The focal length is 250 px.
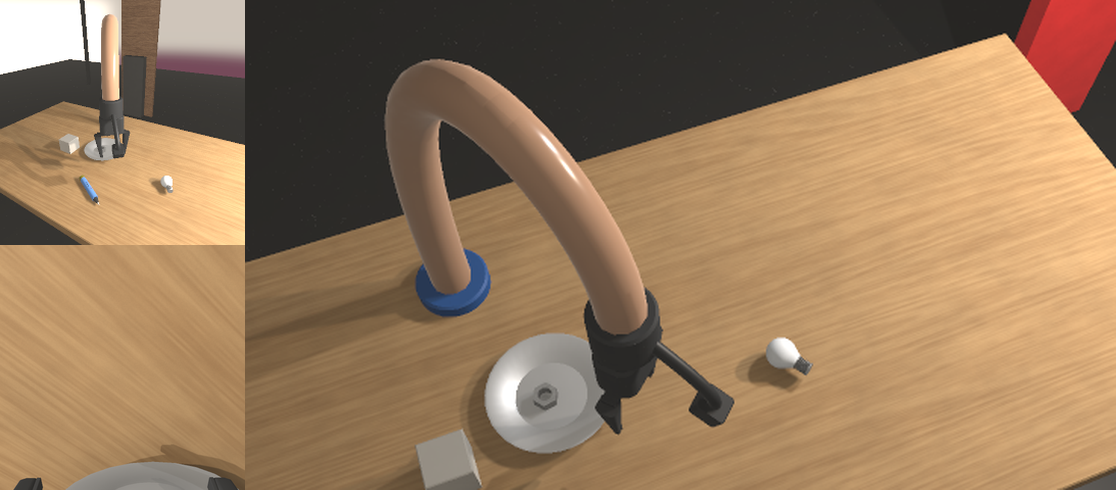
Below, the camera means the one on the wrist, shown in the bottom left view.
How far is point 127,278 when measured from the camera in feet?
0.39

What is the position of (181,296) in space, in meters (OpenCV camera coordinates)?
(0.029, -0.035, 0.122)

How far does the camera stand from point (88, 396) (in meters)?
0.15

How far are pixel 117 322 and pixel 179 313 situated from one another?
3.2 cm

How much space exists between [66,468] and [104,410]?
5.6 cm

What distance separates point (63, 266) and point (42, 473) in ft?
0.45

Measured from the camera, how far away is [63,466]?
6.75 inches

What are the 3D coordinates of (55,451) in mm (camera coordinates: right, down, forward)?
(-44, 56, 165)

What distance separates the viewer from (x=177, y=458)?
16.8 centimetres

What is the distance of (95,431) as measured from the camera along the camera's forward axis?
0.16 meters

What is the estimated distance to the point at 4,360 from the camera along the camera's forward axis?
0.448ft

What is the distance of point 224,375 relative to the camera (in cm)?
14.1

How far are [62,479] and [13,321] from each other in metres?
0.12

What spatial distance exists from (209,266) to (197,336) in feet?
0.11

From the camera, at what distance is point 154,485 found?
17.3 centimetres

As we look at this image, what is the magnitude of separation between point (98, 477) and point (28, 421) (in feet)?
0.18

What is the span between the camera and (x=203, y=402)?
5.86 inches

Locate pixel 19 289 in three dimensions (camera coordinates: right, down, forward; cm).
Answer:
(-5.0, -3.8, 12.0)
